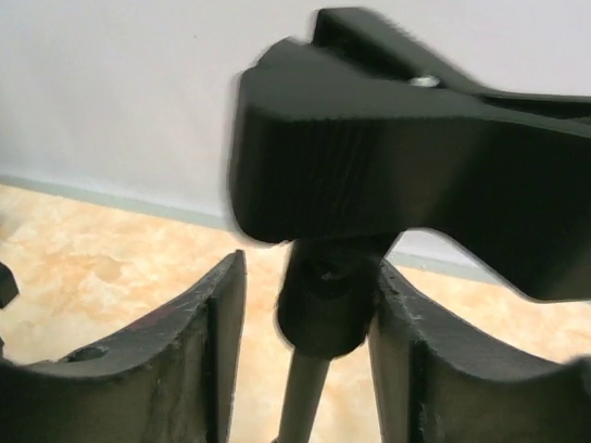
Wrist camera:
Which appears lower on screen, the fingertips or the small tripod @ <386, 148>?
the fingertips
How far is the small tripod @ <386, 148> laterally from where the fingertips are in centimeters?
1.5 centimetres right
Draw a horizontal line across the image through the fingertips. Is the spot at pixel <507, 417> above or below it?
below
